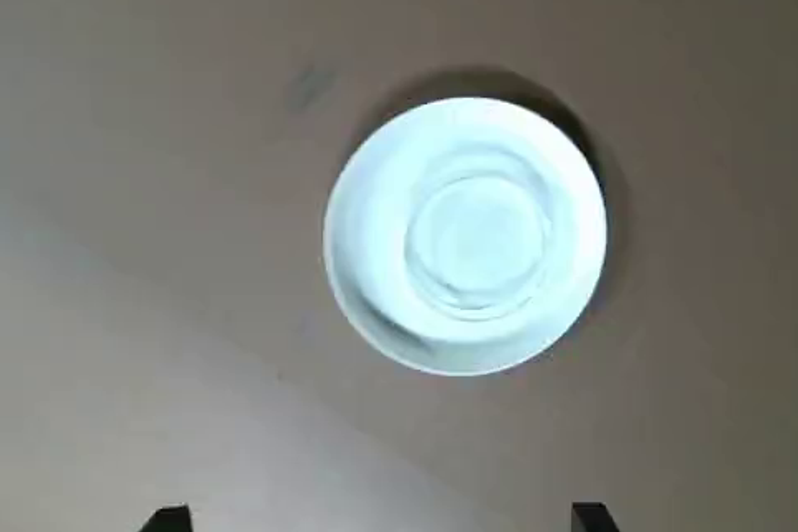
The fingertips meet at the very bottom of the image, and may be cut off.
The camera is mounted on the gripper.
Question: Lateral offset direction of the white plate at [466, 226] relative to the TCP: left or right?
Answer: Right!

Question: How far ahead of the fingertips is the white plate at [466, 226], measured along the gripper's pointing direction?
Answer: 0.283 m from the fingertips.

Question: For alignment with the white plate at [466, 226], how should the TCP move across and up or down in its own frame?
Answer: Shift 0.036 m right and 0.062 m up.

